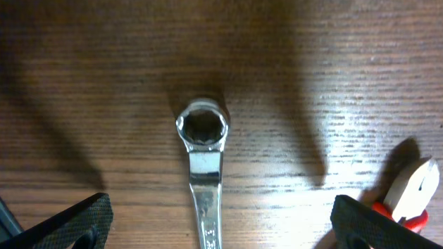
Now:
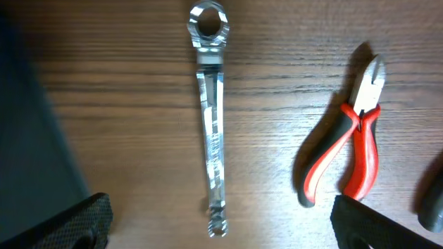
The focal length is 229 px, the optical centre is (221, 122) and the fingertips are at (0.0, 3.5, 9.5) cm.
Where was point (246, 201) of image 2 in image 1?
out of view
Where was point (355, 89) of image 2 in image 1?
[394, 191]
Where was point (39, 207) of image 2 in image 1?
out of view
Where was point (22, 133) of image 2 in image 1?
out of view
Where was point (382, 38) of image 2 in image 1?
[433, 132]
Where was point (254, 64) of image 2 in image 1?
[262, 161]
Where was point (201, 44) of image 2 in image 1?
[196, 150]
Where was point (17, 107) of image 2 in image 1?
out of view
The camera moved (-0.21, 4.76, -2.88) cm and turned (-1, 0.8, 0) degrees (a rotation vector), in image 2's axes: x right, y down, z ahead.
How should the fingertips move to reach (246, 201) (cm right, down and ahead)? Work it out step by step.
Match in image 1: out of view, so can't triangulate
Depth ≈ 18.2 cm
Right of the camera = (x − centre x) × depth / focal length = (246 − 221) × 18.2 / 229 = 2.0 cm
Down from the camera = (y − centre y) × depth / focal length = (201 − 122) × 18.2 / 229 = 6.3 cm
Offset = (right, down, depth) − fingertips = (2.0, 6.3, 18.2) − (0.0, 3.5, 9.5) = (2.0, 2.8, 8.7) cm
Between the fingers? no
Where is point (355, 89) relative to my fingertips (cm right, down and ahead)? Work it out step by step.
Match in image 1: (394, 191)
Lens distortion: small
Corrected for the turn = (394, 191) rotated by (1, -0.8, 0) degrees = (388, 186)
Shift in y = 186 − 89 = 97 px
Pixels from centre = 186 − 122 = 64 px
Depth = (focal length × move down − pixels from centre × move ahead) / shift = (229 × 4.76 − 64 × (-2.88)) / 97 = (1090.04 − (-184.32)) / 97 = 1274.36 / 97 = 13.1 cm
Right of the camera = (x − centre x) × depth / focal length = (355 − 221) × 13.1 / 229 = 7.7 cm
Down from the camera = (y − centre y) × depth / focal length = (89 − 122) × 13.1 / 229 = -1.9 cm
Offset = (right, down, depth) − fingertips = (7.7, -1.9, 13.1) − (0.0, 3.5, 9.5) = (7.7, -5.4, 3.6) cm
Between the fingers? no
